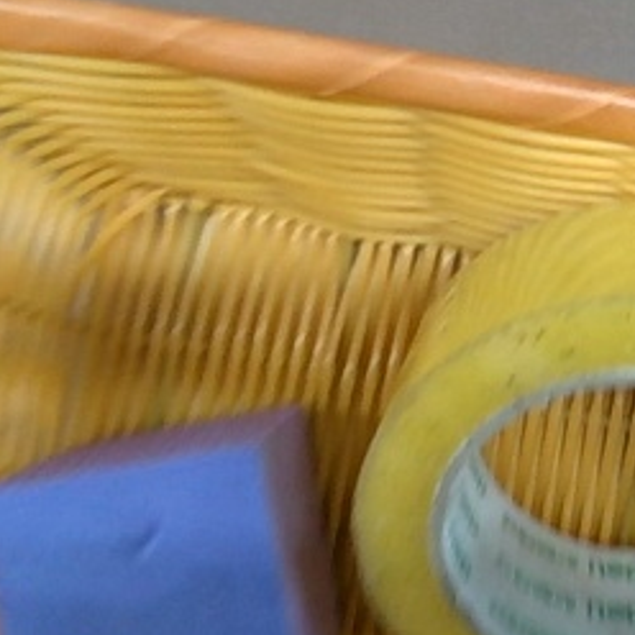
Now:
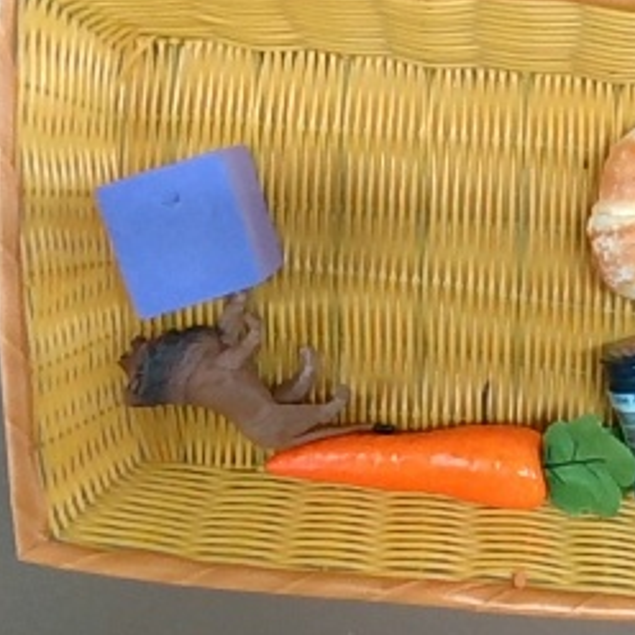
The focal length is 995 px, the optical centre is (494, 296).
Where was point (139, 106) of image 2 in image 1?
[112, 318]
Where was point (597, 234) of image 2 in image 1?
out of view
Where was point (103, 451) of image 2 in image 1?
out of view
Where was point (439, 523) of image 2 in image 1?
out of view
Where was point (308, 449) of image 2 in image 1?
out of view
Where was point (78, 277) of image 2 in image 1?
out of view
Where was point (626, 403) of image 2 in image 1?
out of view
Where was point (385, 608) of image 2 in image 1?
out of view
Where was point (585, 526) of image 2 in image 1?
out of view
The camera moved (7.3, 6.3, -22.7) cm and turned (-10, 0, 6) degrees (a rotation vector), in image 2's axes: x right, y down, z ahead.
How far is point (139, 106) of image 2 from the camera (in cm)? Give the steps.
Same point in image 1: (112, 318)
Lens distortion: small
Without the rotation = (112, 318) rotated by (10, 0, -6) degrees = (104, 184)
Disparity in y = 184 - 106 = 78 px
Pixels from centre = 184 - 296 = -112 px
Depth = (focal length * move down - pixels from centre * move ahead) / disparity = (995 * 6.3 - (-112) * (-22.7)) / 78 = (6268.5 - 2542.4) / 78 = 3726.1 / 78 = 47.8 cm
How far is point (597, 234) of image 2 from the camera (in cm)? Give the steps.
Same point in image 1: out of view, so can't triangulate
Depth by eye: about 45.7 cm
